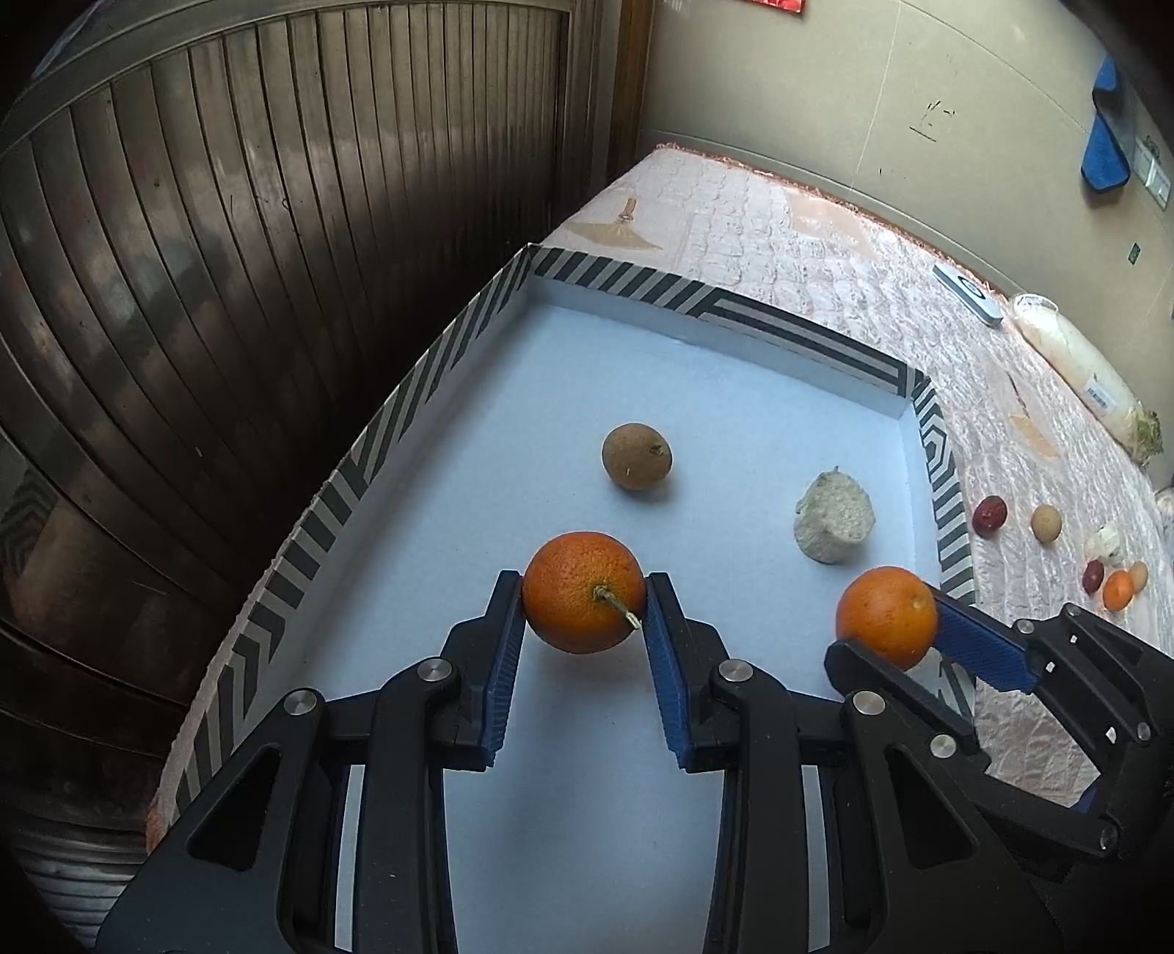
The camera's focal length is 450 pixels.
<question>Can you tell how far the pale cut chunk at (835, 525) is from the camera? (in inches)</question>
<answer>Approx. 5.8 inches</answer>
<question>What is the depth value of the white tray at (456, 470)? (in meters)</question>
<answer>Approx. 0.172 meters</answer>
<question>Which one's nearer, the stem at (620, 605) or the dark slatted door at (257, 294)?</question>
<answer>The stem</answer>
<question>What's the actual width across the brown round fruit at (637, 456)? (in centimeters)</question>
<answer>Approx. 2.4 centimeters</answer>
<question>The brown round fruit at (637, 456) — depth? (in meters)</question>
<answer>Approx. 0.157 meters</answer>
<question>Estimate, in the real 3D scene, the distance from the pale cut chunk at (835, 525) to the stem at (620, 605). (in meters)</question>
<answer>Approx. 0.096 meters</answer>
